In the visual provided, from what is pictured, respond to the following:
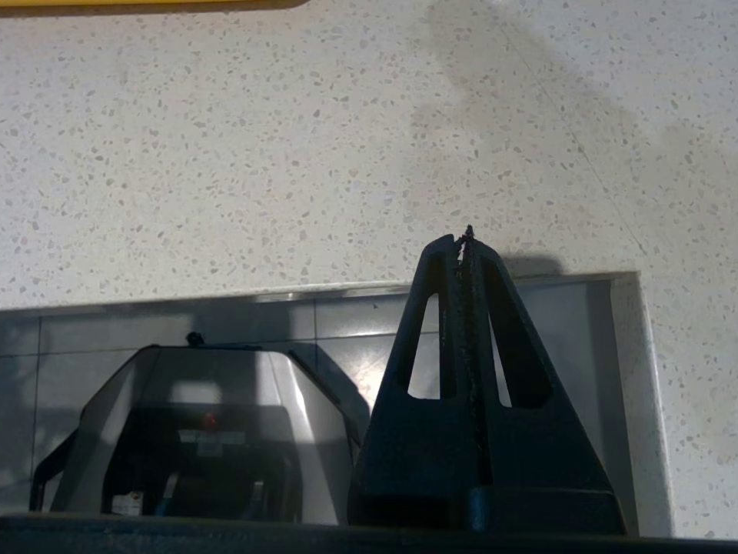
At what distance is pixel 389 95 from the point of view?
0.265 meters

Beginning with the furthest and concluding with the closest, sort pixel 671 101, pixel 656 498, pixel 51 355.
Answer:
pixel 51 355, pixel 671 101, pixel 656 498

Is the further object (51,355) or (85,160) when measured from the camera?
(51,355)

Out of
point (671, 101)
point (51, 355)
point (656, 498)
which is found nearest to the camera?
point (656, 498)

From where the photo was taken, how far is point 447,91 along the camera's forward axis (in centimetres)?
26.3

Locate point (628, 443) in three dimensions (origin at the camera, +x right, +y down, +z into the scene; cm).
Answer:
(13.2, 8.5, 24.0)

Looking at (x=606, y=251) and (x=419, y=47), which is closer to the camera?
(x=606, y=251)

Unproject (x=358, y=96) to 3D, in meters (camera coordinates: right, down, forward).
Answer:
(-0.005, -0.096, 0.266)

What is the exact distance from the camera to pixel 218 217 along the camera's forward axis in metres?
0.260

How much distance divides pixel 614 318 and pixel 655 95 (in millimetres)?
123

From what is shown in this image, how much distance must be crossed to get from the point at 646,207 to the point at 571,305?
0.063 metres

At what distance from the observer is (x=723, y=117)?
9.76 inches

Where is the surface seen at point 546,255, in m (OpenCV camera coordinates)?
(0.089, -0.010, 0.241)

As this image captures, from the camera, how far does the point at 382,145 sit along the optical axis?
260 millimetres

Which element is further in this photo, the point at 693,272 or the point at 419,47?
the point at 419,47

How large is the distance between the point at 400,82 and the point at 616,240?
14.0 centimetres

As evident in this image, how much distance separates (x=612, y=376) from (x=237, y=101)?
0.247 meters

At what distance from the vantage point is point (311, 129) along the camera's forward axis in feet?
0.870

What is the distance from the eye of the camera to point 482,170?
0.253 metres

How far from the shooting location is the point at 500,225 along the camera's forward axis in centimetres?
24.6

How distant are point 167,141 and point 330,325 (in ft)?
2.642

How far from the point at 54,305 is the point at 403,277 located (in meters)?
0.179

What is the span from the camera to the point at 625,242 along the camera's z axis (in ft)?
0.786
